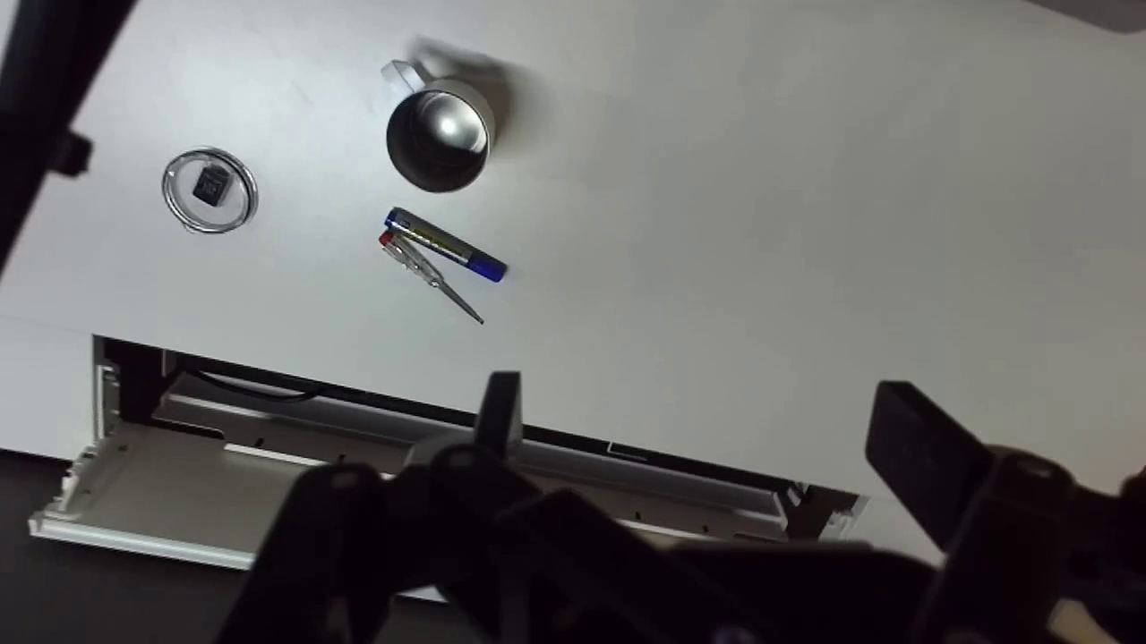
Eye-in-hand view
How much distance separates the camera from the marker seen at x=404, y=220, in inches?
25.8 inches
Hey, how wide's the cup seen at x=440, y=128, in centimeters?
8.9 centimeters
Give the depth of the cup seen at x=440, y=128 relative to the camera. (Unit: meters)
0.613 meters
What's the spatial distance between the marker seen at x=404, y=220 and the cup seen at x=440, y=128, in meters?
0.101 meters
